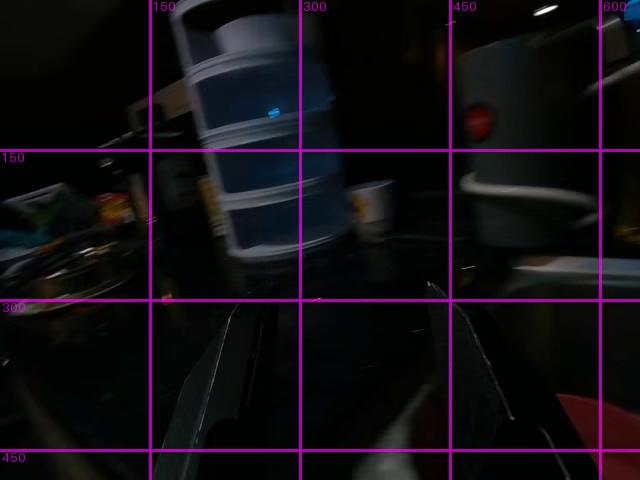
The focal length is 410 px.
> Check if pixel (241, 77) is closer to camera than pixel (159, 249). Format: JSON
{"answer": true}
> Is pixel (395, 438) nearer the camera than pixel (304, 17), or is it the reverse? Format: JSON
{"answer": "pixel (395, 438)"}
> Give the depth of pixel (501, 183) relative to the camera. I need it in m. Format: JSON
{"answer_m": 0.472}
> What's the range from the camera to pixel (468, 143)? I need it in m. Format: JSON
{"answer_m": 0.501}
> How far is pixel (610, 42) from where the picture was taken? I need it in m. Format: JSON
{"answer_m": 0.405}
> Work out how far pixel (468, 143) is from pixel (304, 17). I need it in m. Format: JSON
{"answer_m": 0.346}
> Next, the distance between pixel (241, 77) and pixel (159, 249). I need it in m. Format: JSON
{"answer_m": 0.410}
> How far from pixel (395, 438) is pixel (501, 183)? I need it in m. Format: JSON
{"answer_m": 0.324}
